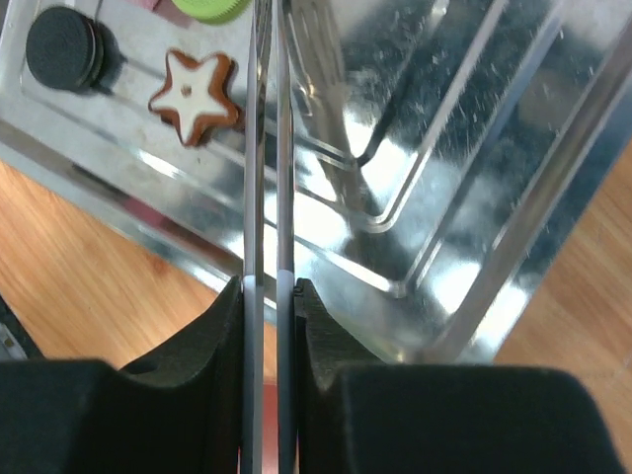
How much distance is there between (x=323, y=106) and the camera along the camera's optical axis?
0.202 metres

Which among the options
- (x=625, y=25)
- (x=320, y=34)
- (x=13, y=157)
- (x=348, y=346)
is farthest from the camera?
(x=13, y=157)

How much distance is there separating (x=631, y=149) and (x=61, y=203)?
293mm

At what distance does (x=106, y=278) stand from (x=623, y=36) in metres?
0.278

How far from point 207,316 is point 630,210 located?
17.0cm

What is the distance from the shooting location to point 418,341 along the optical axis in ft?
0.662

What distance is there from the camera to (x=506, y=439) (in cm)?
3.2

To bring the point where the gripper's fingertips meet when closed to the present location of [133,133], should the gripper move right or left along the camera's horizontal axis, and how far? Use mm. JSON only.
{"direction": "left", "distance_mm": 88}

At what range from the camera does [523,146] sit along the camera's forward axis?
0.182 metres

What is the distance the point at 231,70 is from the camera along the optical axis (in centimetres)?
21.2

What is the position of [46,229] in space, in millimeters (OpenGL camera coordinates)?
(-171, 5, -259)

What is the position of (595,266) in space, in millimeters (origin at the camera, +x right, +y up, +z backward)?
(115, -12, -180)

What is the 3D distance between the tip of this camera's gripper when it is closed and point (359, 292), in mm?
70

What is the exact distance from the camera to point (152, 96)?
22.6 centimetres

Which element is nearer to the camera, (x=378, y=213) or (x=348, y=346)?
(x=348, y=346)

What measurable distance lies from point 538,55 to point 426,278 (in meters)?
0.104

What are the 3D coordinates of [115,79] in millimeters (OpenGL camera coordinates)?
(-114, 89, -232)

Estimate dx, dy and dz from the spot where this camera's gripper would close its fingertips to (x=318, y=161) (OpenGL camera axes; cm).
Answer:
(1.6, 5.5, -5.8)

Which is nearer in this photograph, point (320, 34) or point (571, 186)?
point (571, 186)

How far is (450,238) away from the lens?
194mm

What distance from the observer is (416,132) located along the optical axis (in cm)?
19.3

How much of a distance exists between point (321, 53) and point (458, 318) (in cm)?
13.7

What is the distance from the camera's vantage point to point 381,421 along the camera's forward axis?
1.26 inches

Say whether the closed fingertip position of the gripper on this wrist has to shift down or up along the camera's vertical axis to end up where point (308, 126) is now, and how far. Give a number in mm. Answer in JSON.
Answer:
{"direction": "up", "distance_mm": 72}

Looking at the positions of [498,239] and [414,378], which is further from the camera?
[498,239]

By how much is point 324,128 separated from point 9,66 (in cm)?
21.0

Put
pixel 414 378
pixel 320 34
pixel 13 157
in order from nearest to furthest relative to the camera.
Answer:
pixel 414 378, pixel 320 34, pixel 13 157
